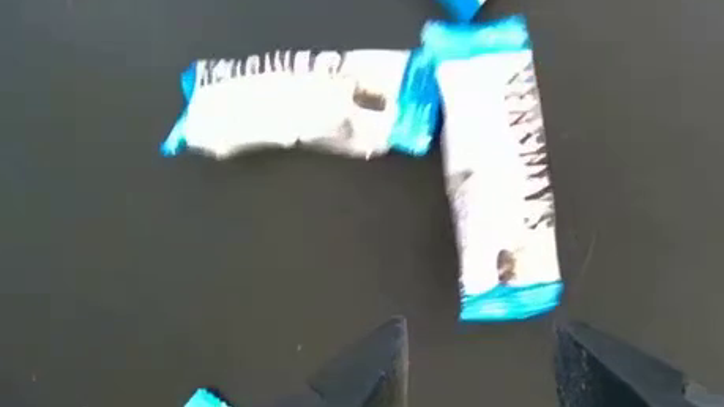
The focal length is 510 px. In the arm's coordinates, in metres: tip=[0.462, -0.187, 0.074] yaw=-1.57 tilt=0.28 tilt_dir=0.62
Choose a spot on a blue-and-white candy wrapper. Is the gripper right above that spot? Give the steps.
Blue-and-white candy wrapper: at (500, 194)
Going straight down, the gripper lands at: (501, 287)
Gap right in the picture ~ -0.001 m
Gap up in the picture ~ 0.029 m
Picture right, in the arm's axes = (cos(yaw), sin(yaw)) = (cos(-1.57), sin(-1.57)) = (0.001, -1.000)
Picture up, in the arm's axes = (-sin(yaw), cos(yaw)) = (1.000, 0.001)
Move = gap right * picture right + gap up * picture up = -0.001 * (0.001, -1.000) + 0.029 * (1.000, 0.001) = (0.029, 0.001) m
Target = tip + move = (0.462, -0.187) + (0.029, 0.001) = (0.491, -0.186) m
Length of the move = sqrt(0.029**2 + 0.001**2) = 0.029 m
Lined up (within 0.02 m)? 0.029 >= 0.02, so no
